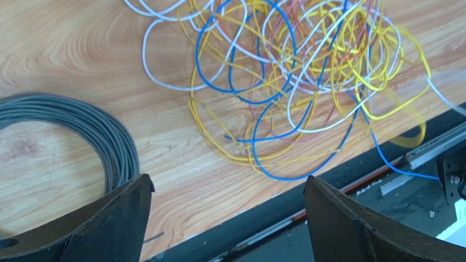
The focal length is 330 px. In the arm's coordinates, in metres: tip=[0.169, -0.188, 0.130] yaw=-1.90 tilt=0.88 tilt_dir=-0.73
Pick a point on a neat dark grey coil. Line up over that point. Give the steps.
Neat dark grey coil: at (49, 108)
Where the gripper would land: (161, 154)
Gap right in the picture ≈ -0.077 m
Gap up in the picture ≈ 0.034 m
Picture right, in the arm's axes = (cos(yaw), sin(yaw)) = (cos(-1.90), sin(-1.90)) = (-0.323, -0.946)
Picture up, in the arm's axes = (-sin(yaw), cos(yaw)) = (0.946, -0.323)
Move = gap right × picture right + gap up × picture up = -0.077 × (-0.323, -0.946) + 0.034 × (0.946, -0.323) = (0.057, 0.062) m
Target = tip + move = (0.169, -0.188) + (0.057, 0.062) = (0.226, -0.126) m
Length of the move = √(0.057² + 0.062²) = 0.084 m
Lined up to begin with (within 0.02 m)? 0.084 ≥ 0.02, so no
